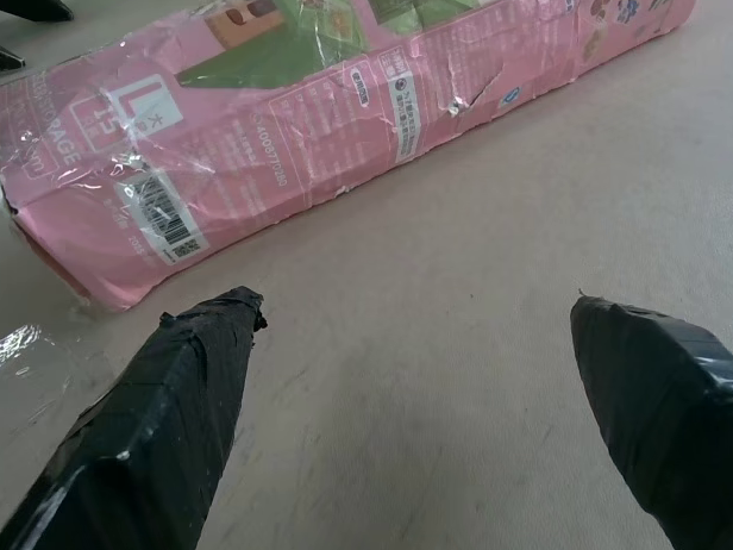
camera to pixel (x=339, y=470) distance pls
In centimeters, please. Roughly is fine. Roughly 11 cm.
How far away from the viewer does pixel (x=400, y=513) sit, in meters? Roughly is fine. I'd say 0.10 m.
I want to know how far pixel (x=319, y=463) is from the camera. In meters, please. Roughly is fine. Estimated at 0.11 m.
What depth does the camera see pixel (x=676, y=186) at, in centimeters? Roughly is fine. Roughly 15 cm.
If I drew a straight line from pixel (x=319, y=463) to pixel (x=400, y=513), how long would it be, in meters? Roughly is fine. Roughly 0.02 m.
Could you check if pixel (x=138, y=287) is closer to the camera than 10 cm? No
